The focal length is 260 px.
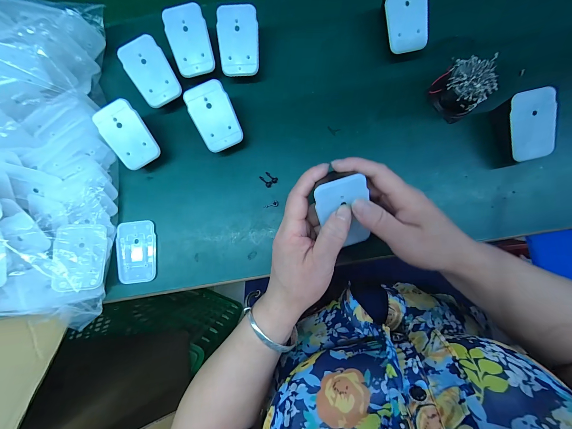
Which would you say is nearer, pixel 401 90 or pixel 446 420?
pixel 446 420

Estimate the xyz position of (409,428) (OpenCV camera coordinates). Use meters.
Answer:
(0.084, 0.145, 0.173)

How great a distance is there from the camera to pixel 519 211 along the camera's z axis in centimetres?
28.9

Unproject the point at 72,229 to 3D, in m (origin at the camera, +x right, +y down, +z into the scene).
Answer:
(-0.231, 0.017, 0.276)

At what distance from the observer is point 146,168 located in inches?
12.15

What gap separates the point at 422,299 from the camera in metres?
0.308

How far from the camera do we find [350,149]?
12.04 inches

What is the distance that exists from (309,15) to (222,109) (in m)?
0.172

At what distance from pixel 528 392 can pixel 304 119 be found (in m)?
0.308

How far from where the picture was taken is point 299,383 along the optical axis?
0.231 meters

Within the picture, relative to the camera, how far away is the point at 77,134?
293mm

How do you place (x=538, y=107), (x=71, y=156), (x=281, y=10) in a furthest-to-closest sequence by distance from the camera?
1. (x=281, y=10)
2. (x=71, y=156)
3. (x=538, y=107)

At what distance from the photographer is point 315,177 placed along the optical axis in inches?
8.79

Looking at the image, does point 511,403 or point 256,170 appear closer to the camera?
point 511,403

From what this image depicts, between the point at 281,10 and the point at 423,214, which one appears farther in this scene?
the point at 281,10

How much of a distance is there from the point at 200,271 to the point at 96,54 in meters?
0.291

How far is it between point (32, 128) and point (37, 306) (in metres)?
0.191

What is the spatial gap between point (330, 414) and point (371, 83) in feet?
1.105

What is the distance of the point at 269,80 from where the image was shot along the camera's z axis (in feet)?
1.036

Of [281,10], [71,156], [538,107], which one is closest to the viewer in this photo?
[538,107]

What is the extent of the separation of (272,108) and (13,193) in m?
0.294

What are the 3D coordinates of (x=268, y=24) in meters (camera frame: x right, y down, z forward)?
(-0.021, -0.236, 0.318)

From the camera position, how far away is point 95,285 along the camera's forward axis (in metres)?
0.273
